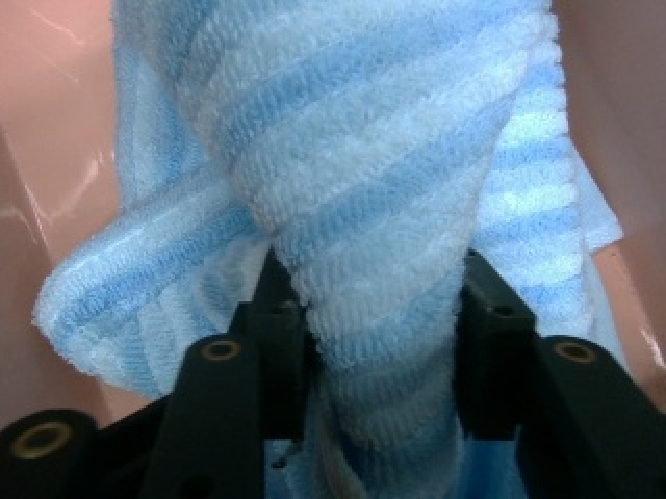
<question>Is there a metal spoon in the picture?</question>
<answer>No, there is no metal spoon in view.</answer>
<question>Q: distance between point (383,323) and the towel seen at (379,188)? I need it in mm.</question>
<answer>24</answer>
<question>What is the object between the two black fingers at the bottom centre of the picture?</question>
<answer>It is a striped blue towel.</answer>
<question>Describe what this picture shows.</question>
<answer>A black robotic gripper is holding a striped, fluffy cloth in shades of blue inside a pinkish container.</answer>
